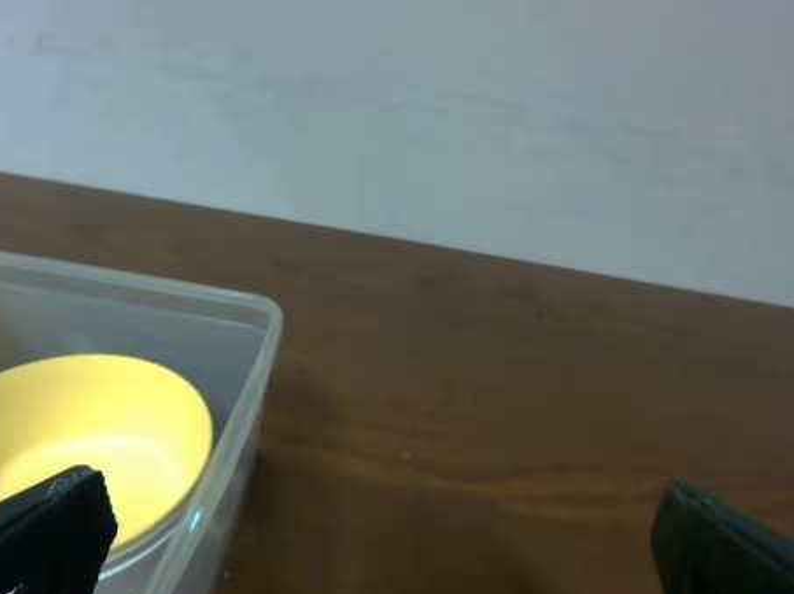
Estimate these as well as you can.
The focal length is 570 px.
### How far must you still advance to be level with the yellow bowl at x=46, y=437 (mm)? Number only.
154

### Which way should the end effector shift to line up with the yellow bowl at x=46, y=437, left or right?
left

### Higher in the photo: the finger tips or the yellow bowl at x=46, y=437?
the yellow bowl at x=46, y=437

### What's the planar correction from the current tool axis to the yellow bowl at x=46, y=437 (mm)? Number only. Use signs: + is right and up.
(-161, -99)

